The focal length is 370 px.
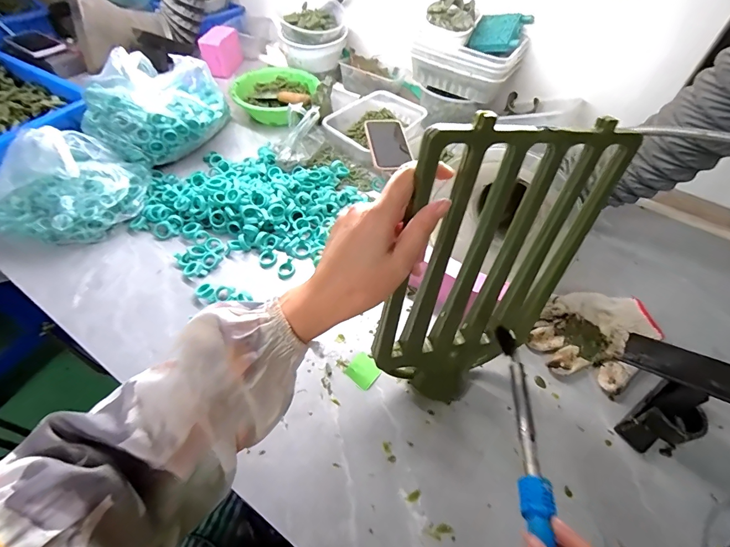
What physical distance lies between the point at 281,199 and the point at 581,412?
1.814 feet

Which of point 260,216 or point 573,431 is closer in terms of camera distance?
point 573,431

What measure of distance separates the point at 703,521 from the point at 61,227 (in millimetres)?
942

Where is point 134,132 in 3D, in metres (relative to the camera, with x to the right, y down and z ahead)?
(-0.418, -0.256, 0.681)

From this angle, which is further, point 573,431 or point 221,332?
point 573,431

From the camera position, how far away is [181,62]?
26.46 inches

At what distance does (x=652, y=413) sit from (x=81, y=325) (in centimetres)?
76.5

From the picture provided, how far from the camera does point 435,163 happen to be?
27.1 cm

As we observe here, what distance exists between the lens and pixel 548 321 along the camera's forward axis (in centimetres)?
55.7

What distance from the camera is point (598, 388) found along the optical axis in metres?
0.50

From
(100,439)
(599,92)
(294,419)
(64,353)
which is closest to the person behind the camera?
(100,439)

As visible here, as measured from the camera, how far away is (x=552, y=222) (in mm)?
356

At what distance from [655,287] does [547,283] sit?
35.3 centimetres

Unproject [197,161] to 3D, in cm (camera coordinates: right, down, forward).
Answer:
(-35.3, -23.6, 79.0)

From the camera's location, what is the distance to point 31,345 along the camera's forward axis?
1.23 metres

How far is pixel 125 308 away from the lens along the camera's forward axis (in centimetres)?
56.6

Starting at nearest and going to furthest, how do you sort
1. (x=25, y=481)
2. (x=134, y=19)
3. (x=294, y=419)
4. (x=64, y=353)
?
(x=25, y=481) < (x=294, y=419) < (x=134, y=19) < (x=64, y=353)

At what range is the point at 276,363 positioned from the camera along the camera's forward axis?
0.28 meters

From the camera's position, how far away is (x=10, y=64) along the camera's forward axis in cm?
87.1

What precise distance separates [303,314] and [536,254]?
248 mm

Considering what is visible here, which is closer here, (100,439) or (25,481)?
(25,481)

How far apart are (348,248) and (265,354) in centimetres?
9.9

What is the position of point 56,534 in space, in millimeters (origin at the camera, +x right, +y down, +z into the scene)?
(-183, 155, 223)
